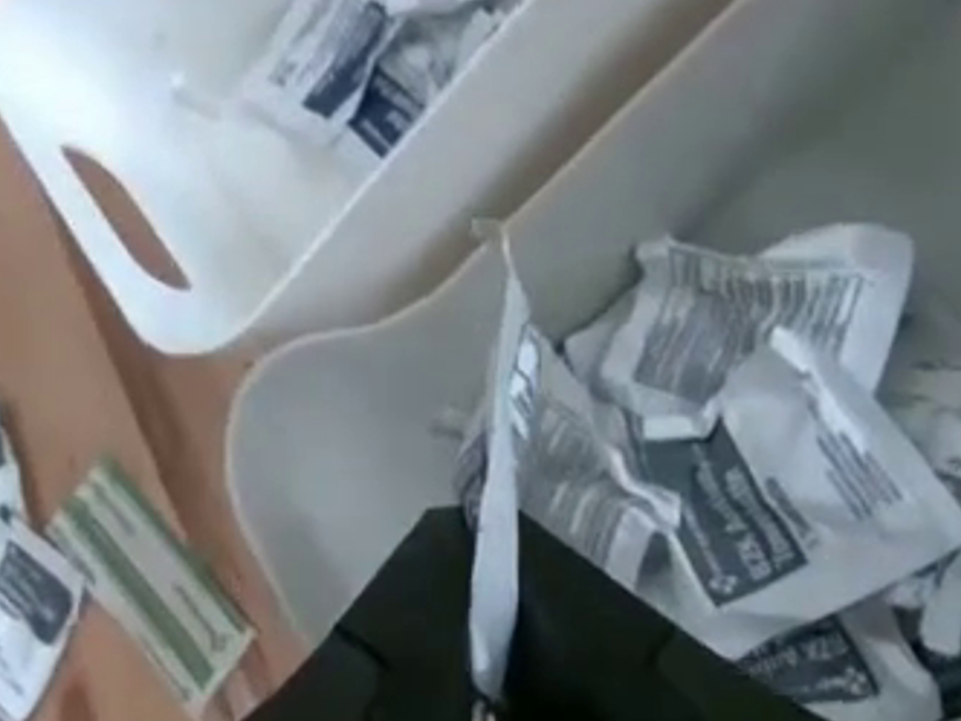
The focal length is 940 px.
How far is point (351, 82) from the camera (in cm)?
26.8
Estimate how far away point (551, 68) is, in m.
0.16
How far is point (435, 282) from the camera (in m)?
0.18
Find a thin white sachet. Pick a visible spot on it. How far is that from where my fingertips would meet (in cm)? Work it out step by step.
Where the fingertips would meet: pixel (488, 541), depth: about 10.9 cm
Thin white sachet: pixel (820, 285), depth: about 18.0 cm
Ahead = object depth - fingertip depth = 18.0 - 10.9 = 7.1 cm
Right of the fingertips: about 7.1 cm
Down from the fingertips: about -3.7 cm
Distance = sqrt(ahead^2 + right^2 + down^2) = sqrt(7.1^2 + 7.1^2 + (-3.7)^2) = 10.7 cm
